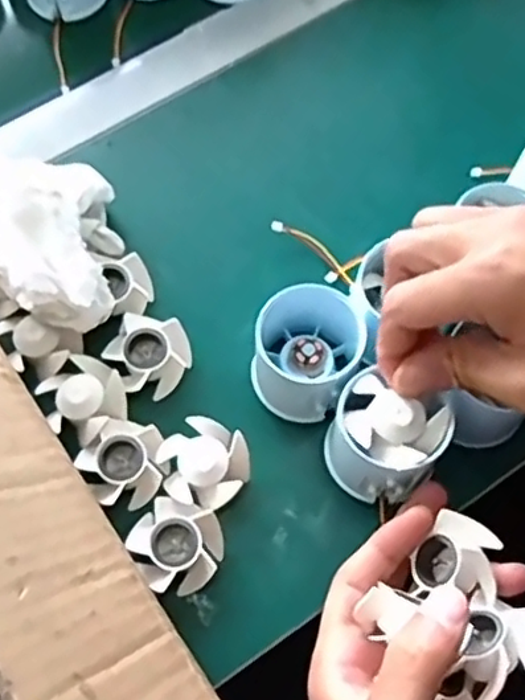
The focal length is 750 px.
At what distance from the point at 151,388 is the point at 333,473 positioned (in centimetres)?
10.4

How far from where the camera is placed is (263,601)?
13.82 inches

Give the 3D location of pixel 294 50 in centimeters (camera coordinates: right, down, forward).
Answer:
(2.0, -19.2, 49.4)

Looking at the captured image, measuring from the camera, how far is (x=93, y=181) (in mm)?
408

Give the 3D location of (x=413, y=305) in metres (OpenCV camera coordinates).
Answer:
(0.060, -0.018, 0.307)

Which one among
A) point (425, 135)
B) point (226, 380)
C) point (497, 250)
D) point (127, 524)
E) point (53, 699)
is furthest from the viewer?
point (425, 135)

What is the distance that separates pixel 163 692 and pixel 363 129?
0.346m

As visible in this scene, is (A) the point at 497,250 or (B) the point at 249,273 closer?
(A) the point at 497,250

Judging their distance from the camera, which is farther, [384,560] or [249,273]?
[249,273]

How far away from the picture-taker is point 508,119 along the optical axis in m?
0.475

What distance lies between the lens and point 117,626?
274 millimetres

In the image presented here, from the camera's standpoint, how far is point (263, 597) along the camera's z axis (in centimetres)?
35.2

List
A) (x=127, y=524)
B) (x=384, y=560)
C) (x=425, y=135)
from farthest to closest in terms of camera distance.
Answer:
(x=425, y=135)
(x=127, y=524)
(x=384, y=560)

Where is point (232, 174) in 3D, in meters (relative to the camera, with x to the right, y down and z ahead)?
(-0.019, -0.106, 0.460)

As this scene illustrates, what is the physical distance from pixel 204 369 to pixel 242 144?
15.3cm

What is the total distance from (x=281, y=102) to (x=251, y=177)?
61 mm

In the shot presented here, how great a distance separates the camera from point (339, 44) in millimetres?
497

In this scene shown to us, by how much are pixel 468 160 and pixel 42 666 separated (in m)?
0.365

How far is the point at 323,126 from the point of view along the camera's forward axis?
47.6cm

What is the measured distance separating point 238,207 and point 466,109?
0.156m

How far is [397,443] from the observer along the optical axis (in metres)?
0.333

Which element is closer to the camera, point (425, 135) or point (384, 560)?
point (384, 560)

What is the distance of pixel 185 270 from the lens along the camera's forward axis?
429 millimetres
